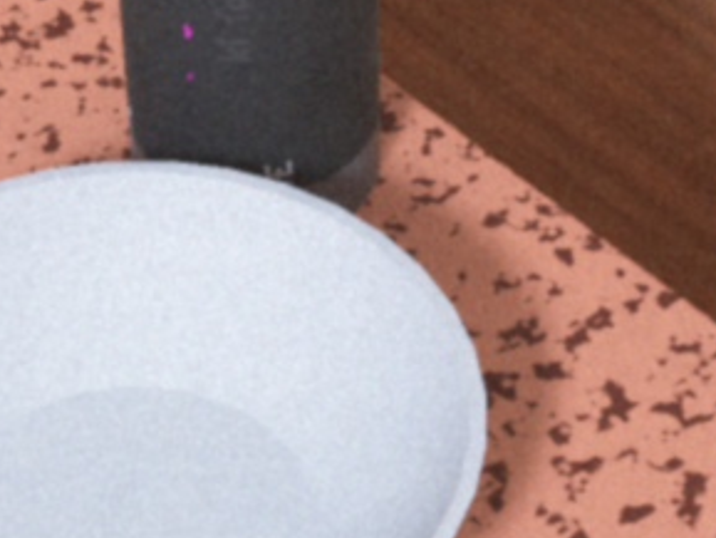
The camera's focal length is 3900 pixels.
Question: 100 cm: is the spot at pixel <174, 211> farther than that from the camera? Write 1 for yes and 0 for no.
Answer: 0

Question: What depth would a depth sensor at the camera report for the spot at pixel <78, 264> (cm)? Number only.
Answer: 74.2

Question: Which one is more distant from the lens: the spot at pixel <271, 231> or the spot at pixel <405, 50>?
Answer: spot at pixel <405, 50>

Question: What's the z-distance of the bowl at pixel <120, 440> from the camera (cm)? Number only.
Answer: 73.2

